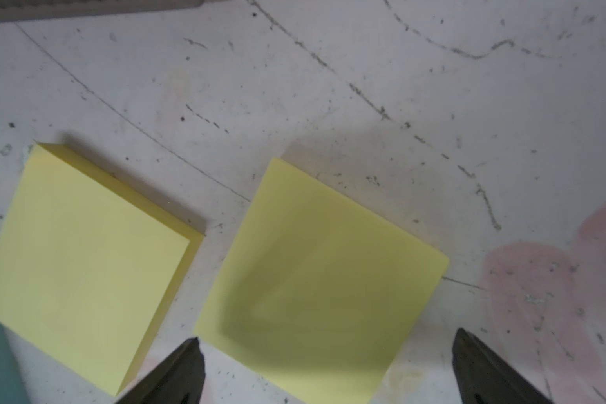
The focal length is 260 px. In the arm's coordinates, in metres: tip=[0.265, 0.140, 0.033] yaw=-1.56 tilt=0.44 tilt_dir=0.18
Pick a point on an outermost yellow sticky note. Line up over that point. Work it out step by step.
Outermost yellow sticky note: at (323, 288)
Going straight down, the gripper lands at: (329, 335)
Offset right in the picture ≈ -0.003 m
Offset up in the picture ≈ 0.018 m
Picture right, in the arm's axes = (cos(yaw), sin(yaw)) = (cos(-1.56), sin(-1.56)) = (0.011, -1.000)
Picture up, in the arm's axes = (-sin(yaw), cos(yaw)) = (1.000, 0.011)
Move = offset right × picture right + offset up × picture up = -0.003 × (0.011, -1.000) + 0.018 × (1.000, 0.011) = (0.018, 0.003) m
Target = tip + move = (0.265, 0.140) + (0.018, 0.003) = (0.283, 0.143) m
Length of the move = √(0.018² + 0.003²) = 0.018 m
Already lined up (within 0.02 m)? 0.018 < 0.02, so yes
